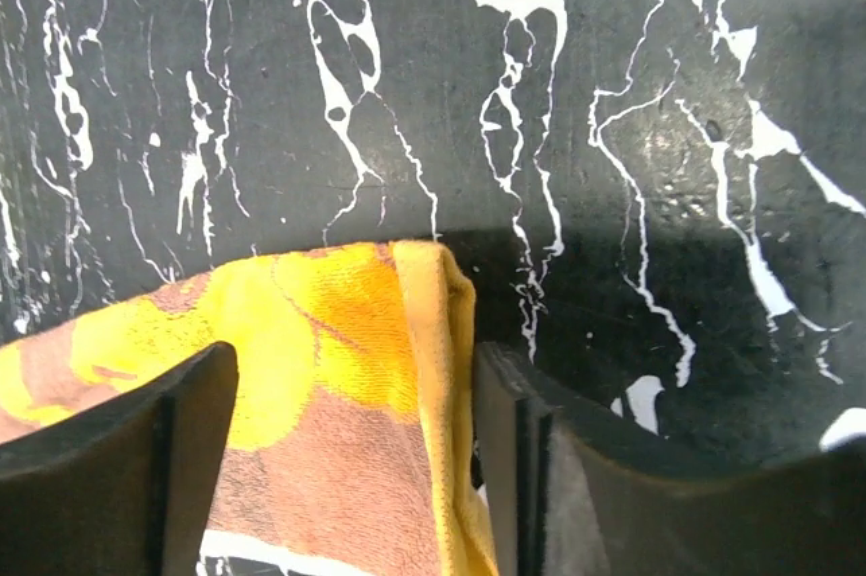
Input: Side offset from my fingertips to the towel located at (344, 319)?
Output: left by 4 millimeters
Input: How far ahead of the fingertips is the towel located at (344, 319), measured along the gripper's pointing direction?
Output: 24 millimeters
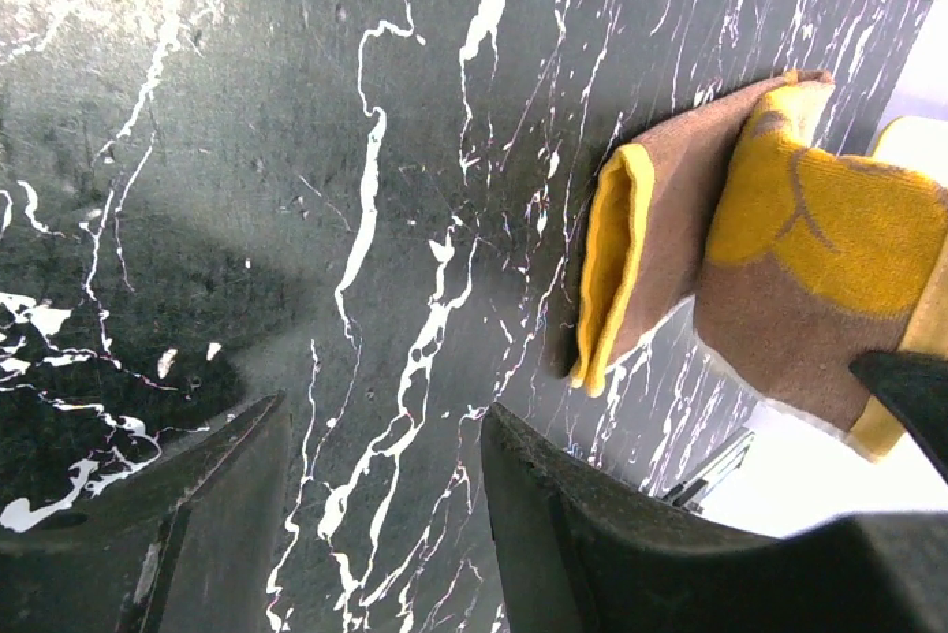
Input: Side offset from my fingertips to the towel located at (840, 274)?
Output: right by 196 millimeters
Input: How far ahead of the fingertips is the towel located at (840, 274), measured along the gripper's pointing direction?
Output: 102 millimeters
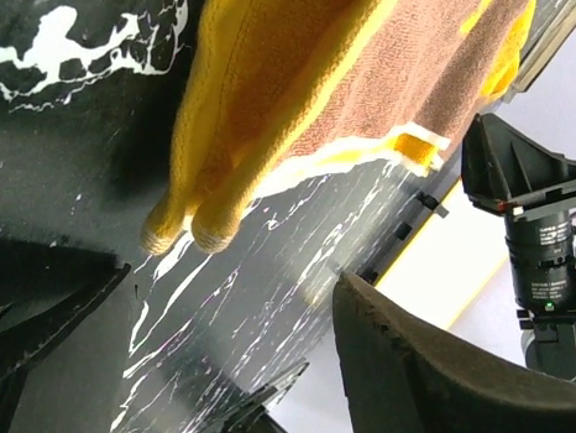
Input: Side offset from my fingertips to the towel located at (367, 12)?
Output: right by 29 millimeters
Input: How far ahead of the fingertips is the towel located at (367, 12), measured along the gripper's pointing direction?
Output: 16 millimeters
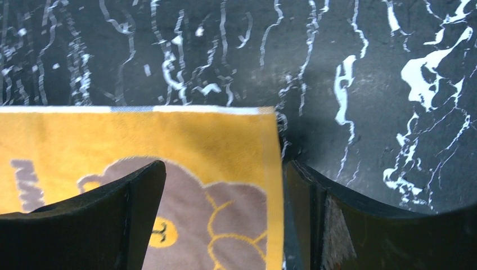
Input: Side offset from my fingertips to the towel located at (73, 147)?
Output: left by 163 millimeters
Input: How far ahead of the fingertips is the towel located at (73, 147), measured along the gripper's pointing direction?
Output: 74 millimeters
